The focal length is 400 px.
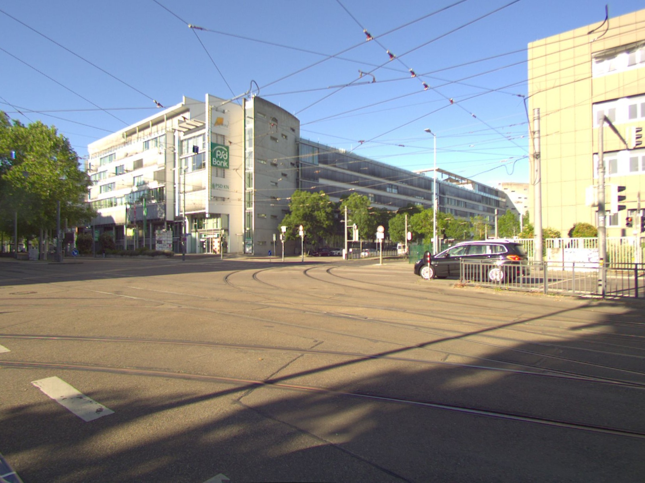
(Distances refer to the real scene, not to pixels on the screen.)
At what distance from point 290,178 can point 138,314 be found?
64.2 meters

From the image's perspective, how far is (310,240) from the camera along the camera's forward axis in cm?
6945

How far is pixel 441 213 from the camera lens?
1498 inches

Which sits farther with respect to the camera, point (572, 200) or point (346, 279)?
point (572, 200)

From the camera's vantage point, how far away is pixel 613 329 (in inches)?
312

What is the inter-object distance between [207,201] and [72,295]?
49.8 metres

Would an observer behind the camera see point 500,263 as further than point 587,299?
Yes

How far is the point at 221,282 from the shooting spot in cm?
1890

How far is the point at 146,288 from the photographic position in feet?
53.3

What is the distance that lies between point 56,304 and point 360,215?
51263 millimetres

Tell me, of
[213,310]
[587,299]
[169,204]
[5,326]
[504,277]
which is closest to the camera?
[5,326]

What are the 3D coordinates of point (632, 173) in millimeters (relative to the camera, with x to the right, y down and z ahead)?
(27291, -5846, 37660)

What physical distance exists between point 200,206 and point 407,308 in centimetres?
5831

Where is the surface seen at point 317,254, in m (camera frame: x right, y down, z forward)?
(-0.95, 2.17, 69.75)

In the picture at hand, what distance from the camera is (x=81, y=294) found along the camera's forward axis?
1451cm

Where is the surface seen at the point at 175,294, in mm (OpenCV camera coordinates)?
(-5167, 1819, 13825)

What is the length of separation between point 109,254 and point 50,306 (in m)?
65.4

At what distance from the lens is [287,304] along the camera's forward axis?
11.3 meters

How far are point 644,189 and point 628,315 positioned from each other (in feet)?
116

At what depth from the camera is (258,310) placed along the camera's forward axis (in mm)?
10365

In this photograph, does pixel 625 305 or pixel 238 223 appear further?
pixel 238 223

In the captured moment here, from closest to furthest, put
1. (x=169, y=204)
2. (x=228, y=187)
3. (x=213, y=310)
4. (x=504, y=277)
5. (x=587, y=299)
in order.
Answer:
(x=213, y=310) < (x=587, y=299) < (x=504, y=277) < (x=228, y=187) < (x=169, y=204)

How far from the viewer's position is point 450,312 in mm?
9590
